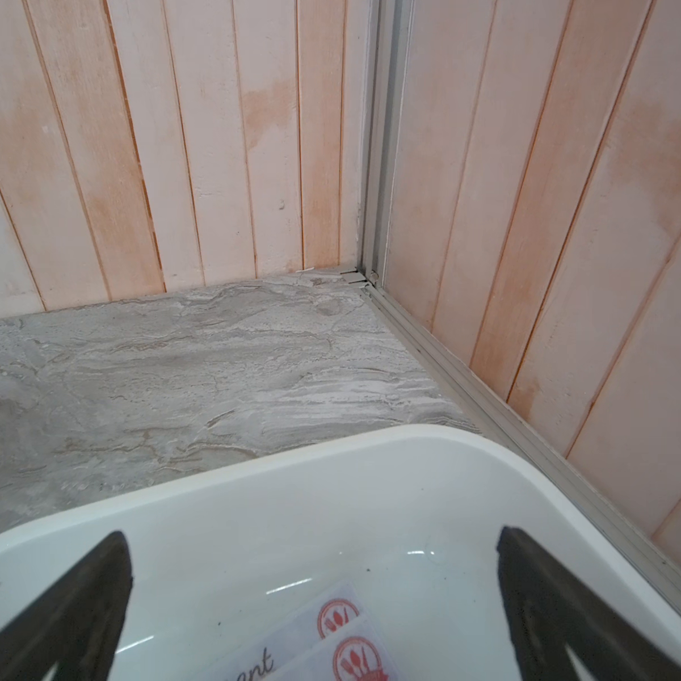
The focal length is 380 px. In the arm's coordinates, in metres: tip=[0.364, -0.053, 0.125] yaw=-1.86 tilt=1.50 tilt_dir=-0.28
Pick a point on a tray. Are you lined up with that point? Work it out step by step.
Tray: pixel (267, 488)
Going straight down, the gripper lands: below the image
Gap right in the image ≈ -0.030 m
Gap up in the image ≈ 0.058 m
Image right, in the arm's axes = (cos(yaw), sin(yaw)) = (cos(-1.86), sin(-1.86)) = (-0.285, -0.958)
Image up, in the arm's axes = (-sin(yaw), cos(yaw)) = (0.958, -0.285)
Move = gap right * image right + gap up * image up = -0.030 * (-0.285, -0.958) + 0.058 * (0.958, -0.285) = (0.064, 0.012) m
Target = tip + move = (0.364, -0.053) + (0.064, 0.012) = (0.428, -0.041) m
Distance to move = sqrt(0.064^2 + 0.012^2) = 0.065 m
Lined up (within 0.02 m)? 0.065 >= 0.02, so no
